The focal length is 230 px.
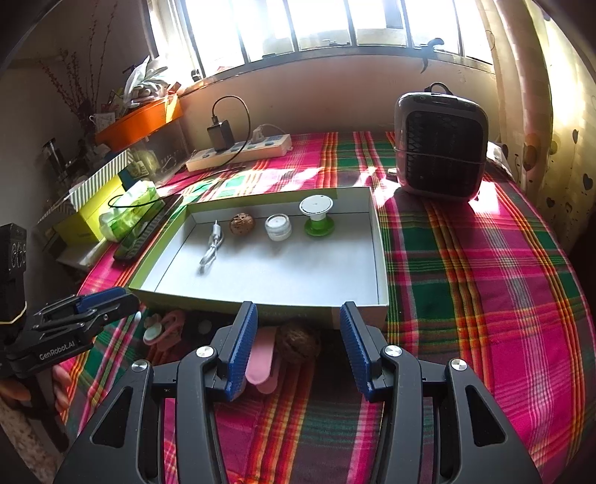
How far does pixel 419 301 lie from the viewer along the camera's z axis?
166 mm

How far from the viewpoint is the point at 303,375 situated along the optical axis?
0.15 meters

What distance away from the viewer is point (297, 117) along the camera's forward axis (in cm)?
51.6

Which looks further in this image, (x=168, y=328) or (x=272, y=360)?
(x=168, y=328)

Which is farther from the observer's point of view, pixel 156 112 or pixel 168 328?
pixel 156 112

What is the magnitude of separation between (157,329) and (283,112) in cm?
55.5

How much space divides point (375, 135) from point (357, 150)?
0.346 feet

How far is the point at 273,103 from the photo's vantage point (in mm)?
502

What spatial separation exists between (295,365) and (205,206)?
0.743 ft

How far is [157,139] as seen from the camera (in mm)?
490

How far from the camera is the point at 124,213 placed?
0.33 meters

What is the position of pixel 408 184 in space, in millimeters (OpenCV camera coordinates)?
(138, -81, 249)

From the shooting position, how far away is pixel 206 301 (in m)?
0.16

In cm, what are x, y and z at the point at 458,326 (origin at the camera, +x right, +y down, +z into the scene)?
(12.8, 6.1, 14.1)

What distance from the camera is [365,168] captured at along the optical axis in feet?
1.10

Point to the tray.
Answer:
[380,257]

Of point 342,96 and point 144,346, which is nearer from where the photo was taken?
point 144,346

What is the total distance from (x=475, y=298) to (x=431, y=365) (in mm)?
132
